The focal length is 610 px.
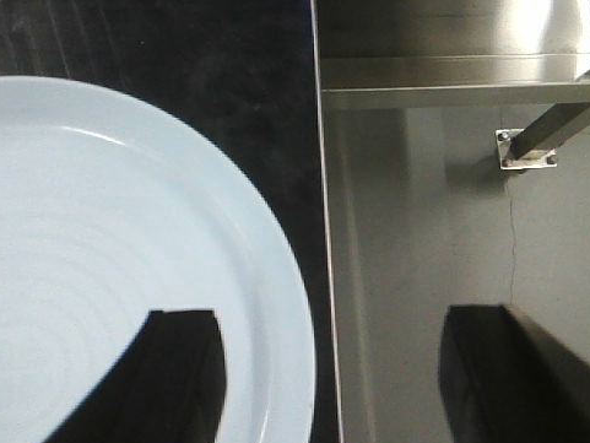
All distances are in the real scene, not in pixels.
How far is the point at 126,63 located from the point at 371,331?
88.0cm

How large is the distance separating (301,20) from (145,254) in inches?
4.35

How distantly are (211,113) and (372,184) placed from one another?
913 millimetres

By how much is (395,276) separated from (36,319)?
916mm

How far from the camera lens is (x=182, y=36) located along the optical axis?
235 mm

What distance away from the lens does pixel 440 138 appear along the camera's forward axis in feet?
3.77

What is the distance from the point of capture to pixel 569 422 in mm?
79

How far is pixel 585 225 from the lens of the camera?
3.632 feet

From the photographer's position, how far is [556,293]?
107.3 centimetres

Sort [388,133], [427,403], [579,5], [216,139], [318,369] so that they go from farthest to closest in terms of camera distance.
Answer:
[388,133]
[427,403]
[579,5]
[216,139]
[318,369]

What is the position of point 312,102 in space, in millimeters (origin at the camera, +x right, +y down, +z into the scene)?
(7, -46, 231)

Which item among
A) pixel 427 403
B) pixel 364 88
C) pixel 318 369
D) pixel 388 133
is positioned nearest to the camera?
pixel 318 369

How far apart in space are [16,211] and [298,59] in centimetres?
11.5

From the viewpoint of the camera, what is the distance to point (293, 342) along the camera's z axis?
0.20m

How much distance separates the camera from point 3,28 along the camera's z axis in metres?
0.23

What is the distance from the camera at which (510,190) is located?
1.12 meters

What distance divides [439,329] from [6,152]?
0.94 m

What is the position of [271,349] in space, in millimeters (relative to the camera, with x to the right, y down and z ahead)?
(-7, 41, 200)

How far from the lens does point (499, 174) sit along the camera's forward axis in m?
1.13

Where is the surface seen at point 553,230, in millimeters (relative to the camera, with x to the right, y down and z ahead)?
(476, 16, 1104)

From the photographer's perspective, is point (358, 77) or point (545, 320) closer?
point (358, 77)

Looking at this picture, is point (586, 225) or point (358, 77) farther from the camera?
point (586, 225)

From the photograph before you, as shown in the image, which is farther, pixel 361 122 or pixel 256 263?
pixel 361 122
